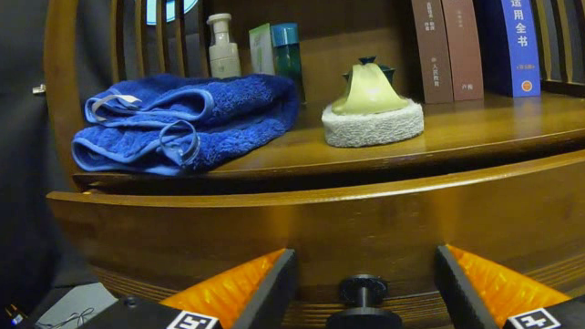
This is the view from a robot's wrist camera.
**Measured from the camera, is the spot at <343, 262> farther than the spot at <196, 262>?**
No

**I want to know how far the counter near <534, 118> is from the camera. Round it. Reply in plain English.**
In camera coordinates, the counter near <534, 118> has a depth of 17 cm.

**Identify the one closer to the camera: the spot at <399, 15> or the drawer near <369, 222>. Reply in plain English.**
The nearer to the camera, of the spot at <399, 15> and the drawer near <369, 222>, is the drawer near <369, 222>.

